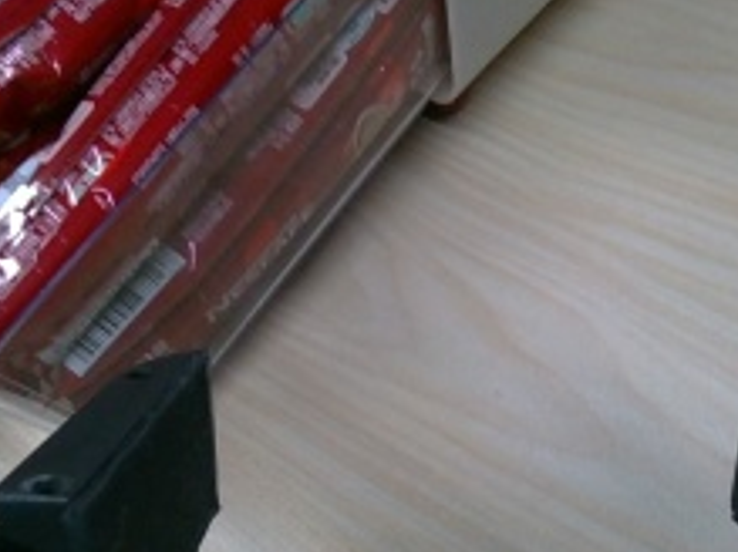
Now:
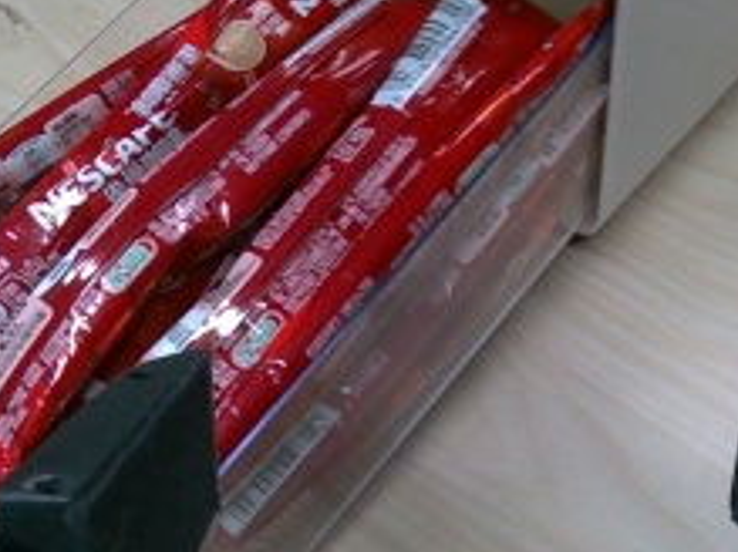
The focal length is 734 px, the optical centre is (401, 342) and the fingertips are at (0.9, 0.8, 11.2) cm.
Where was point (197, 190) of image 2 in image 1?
[24, 38]
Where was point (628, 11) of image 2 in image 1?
out of view
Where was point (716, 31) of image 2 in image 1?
out of view
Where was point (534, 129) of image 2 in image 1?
out of view
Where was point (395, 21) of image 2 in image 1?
out of view
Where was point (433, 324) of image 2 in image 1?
[277, 172]
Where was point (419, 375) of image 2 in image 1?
[271, 226]
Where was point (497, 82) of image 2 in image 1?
out of view
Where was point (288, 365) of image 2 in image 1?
[114, 193]
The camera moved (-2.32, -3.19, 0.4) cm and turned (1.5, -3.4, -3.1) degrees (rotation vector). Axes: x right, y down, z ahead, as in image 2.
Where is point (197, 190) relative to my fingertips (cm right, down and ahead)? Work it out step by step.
Match in image 1: (24, 38)
Lens distortion: small
With the camera's turn undone = (24, 38) rotated by (-1.5, 3.4, 3.1) degrees = (97, 50)
Parallax in y = 50 - 190 = -140 px
Pixels from centre = 50 - 342 = -292 px
Depth = (focal length * move down - pixels from centre * move ahead) / parallax = (734 * (-3.19) - (-292) * 0.4) / (-140) = (-2341.46 - (-116.8)) / (-140) = -2224.66 / (-140) = 15.9 cm
Right of the camera = (x - centre x) * depth / focal length = (197 - 401) * 15.9 / 734 = -4.4 cm
Down from the camera = (y - centre y) * depth / focal length = (190 - 342) * 15.9 / 734 = -3.3 cm
Offset = (right, down, depth) - fingertips = (-4.4, -3.3, 15.9) - (0.9, 0.8, 11.2) = (-5.3, -4.1, 4.7) cm
Between the fingers? no
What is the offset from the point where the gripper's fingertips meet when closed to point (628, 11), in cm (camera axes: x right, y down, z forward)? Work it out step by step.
Match in image 1: out of view, so can't triangulate
Depth by eye: about 15.0 cm
Right of the camera = (x - centre x) * depth / focal length = (628 - 401) * 15.0 / 734 = 4.6 cm
Down from the camera = (y - centre y) * depth / focal length = (11 - 342) * 15.0 / 734 = -6.8 cm
Offset = (right, down, depth) - fingertips = (4.6, -6.8, 15.0) - (0.9, 0.8, 11.2) = (3.7, -7.6, 3.8) cm
Between the fingers? no
